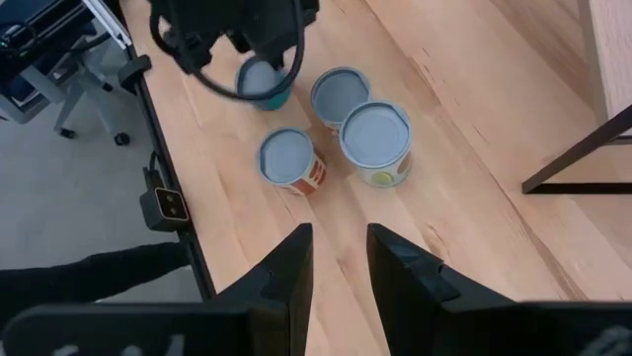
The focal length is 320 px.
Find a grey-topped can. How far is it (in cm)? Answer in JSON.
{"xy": [341, 89], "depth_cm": 33.8}
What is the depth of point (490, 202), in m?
0.320
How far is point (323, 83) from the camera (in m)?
0.345
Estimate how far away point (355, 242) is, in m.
0.348
